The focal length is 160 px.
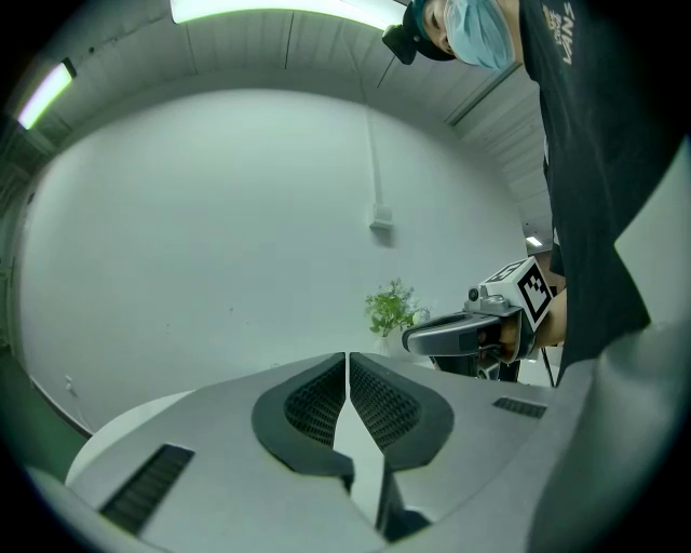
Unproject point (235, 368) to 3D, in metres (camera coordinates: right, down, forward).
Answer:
(-0.380, 0.324, 0.450)

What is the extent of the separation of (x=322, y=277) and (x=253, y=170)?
1.788 ft

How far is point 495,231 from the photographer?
40.60 inches

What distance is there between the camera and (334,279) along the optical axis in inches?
23.50

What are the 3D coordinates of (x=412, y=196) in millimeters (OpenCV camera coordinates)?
(351, -418, 781)

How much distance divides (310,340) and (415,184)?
935 mm

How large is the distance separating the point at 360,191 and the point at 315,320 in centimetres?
57.7

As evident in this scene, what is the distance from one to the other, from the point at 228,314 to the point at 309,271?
1.053 feet

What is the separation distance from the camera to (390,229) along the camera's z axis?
2.305 ft

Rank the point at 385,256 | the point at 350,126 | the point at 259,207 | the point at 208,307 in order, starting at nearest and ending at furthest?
the point at 208,307 < the point at 259,207 < the point at 385,256 < the point at 350,126

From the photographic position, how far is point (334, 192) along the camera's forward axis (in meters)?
0.648

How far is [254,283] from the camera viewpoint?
51.4 cm

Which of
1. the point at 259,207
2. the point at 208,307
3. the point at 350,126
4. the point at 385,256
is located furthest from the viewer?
the point at 350,126

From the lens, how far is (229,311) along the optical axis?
47.6 centimetres

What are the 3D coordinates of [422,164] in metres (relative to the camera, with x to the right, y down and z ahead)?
(0.480, -0.696, 0.860)

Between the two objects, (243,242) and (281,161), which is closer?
(243,242)

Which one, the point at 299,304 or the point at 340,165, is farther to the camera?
the point at 340,165

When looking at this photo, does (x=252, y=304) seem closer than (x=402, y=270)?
Yes

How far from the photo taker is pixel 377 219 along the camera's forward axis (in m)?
0.632

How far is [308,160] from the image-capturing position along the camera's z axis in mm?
638

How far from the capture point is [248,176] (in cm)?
55.5

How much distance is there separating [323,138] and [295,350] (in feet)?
3.170

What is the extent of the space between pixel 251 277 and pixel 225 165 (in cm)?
52.1
